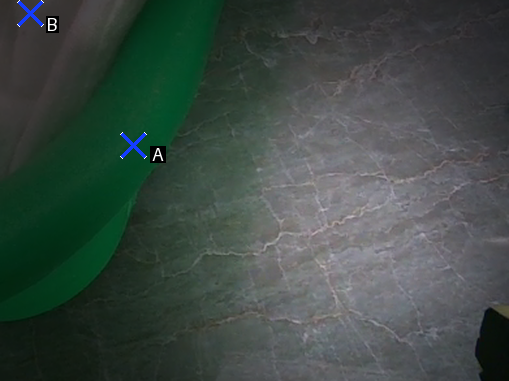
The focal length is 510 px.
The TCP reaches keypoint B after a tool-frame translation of 1 inch left, 2 inches up and 1 inch forward.
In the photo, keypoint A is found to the left of the gripper.
